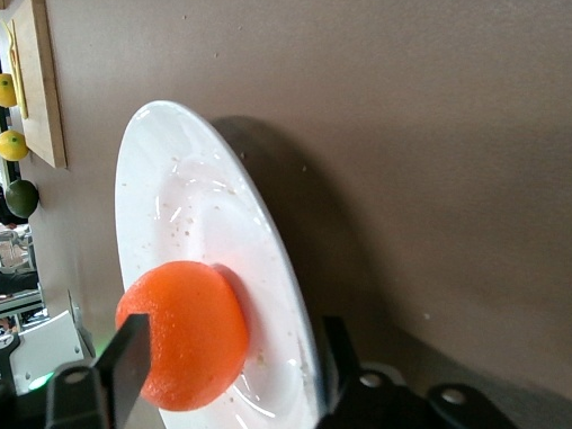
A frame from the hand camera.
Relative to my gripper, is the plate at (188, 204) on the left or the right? left
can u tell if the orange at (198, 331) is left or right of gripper left
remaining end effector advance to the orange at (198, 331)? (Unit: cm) 3.3
